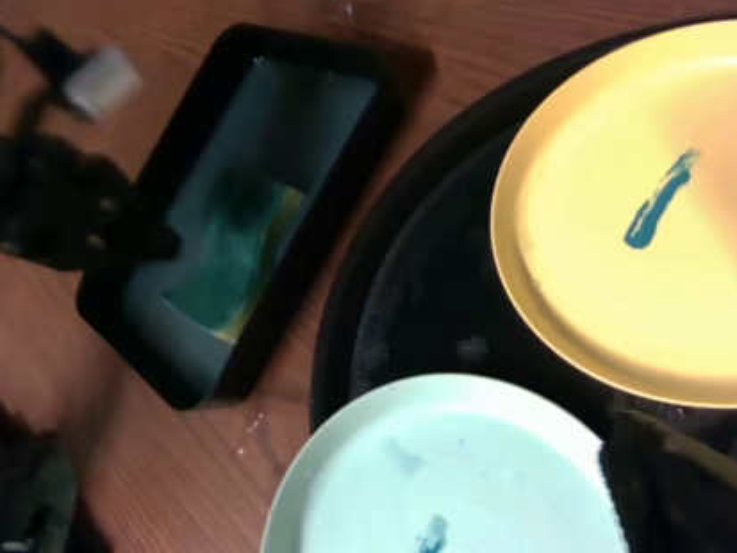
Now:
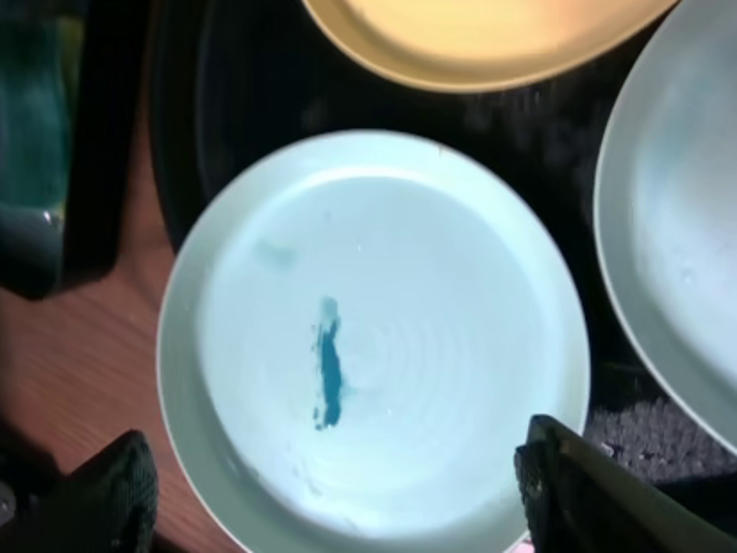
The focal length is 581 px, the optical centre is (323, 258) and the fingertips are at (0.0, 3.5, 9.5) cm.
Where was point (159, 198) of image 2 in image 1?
[313, 367]
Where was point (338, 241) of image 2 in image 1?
[462, 468]
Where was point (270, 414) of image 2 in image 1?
out of view
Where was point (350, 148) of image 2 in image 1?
[497, 395]
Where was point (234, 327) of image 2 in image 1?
[343, 509]
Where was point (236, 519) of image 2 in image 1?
out of view
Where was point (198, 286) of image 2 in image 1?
[324, 459]
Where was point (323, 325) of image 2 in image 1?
[428, 540]
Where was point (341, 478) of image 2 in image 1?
out of view
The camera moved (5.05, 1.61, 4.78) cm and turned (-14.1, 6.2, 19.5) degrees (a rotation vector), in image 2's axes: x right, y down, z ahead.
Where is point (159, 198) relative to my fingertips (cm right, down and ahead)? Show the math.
Match in image 1: (313, 367)
Lens distortion: small
Corrected for the turn = (313, 367) rotated by (14.1, -6.2, -19.5) degrees = (264, 233)
Parallax in x = 264 − 159 = 105 px
Pixels from centre = 264 − 323 = -59 px
Depth = (focal length × move right − pixels from centre × move ahead) ÷ parallax = (581 × 5.05 − (-59) × 4.78) ÷ 105 = (2934.05 − (-282.02)) ÷ 105 = 3216.07 ÷ 105 = 30.6 cm
Right of the camera = (x − centre x) × depth ÷ focal length = (159 − 323) × 30.6 ÷ 581 = -8.6 cm
Down from the camera = (y − centre y) × depth ÷ focal length = (198 − 258) × 30.6 ÷ 581 = -3.2 cm
Offset = (right, down, depth) − fingertips = (-8.6, -3.2, 30.6) − (0.0, 3.5, 9.5) = (-8.6, -6.7, 21.1) cm
Is that point where the fingertips would close? no
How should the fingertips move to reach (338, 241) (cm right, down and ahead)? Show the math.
Match in image 1: (462, 468)
Lens distortion: small
Corrected for the turn = (462, 468) rotated by (14.1, -6.2, -19.5) degrees = (427, 273)
Parallax in x = 427 − 338 = 89 px
Pixels from centre = 427 − 323 = 104 px
Depth = (focal length × move right − pixels from centre × move ahead) ÷ parallax = (581 × 5.05 − 104 × 4.78) ÷ 89 = (2934.05 − 497.12) ÷ 89 = 2436.93 ÷ 89 = 27.4 cm
Right of the camera = (x − centre x) × depth ÷ focal length = (338 − 323) × 27.4 ÷ 581 = 0.7 cm
Down from the camera = (y − centre y) × depth ÷ focal length = (241 − 258) × 27.4 ÷ 581 = -0.8 cm
Offset = (right, down, depth) − fingertips = (0.7, -0.8, 27.4) − (0.0, 3.5, 9.5) = (0.7, -4.3, 17.9) cm
Is that point where the fingertips would close? no
